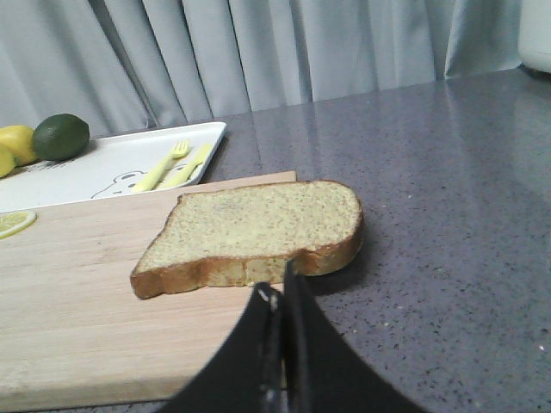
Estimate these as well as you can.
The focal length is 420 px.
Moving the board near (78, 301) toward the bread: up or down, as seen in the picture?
Up
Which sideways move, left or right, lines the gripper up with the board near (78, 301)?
Left
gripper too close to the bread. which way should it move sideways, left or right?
Right
